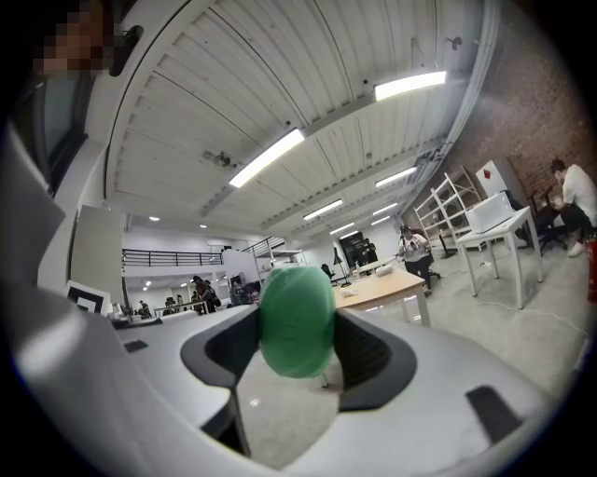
Operator: Estimate the camera's range to the surface at (276, 120). Measure in cm.
Robot: 153
Operator: The surface at (309, 197) or the surface at (394, 133): which one is farther away from the camera?
Robot: surface at (309, 197)
Operator: Please tell me the depth of the surface at (349, 183) as seen from the camera. Measure in cm.
Robot: 334
Operator: Checking: how far is the surface at (354, 205) from my camera right now? Measure in cm.
Robot: 506
Operator: Checking: how far is the surface at (410, 251) from my camera right now? Measure in cm.
Robot: 228
Operator: Camera-to-surface at (398, 200) range? Measure in cm.
Robot: 501
Operator: Measure the straight-line distance from the surface at (349, 183) to the surface at (394, 133). Measure in cm.
Robot: 154
Operator: how far the surface at (276, 120) from the surface at (410, 251)
Measure in cm.
Robot: 313
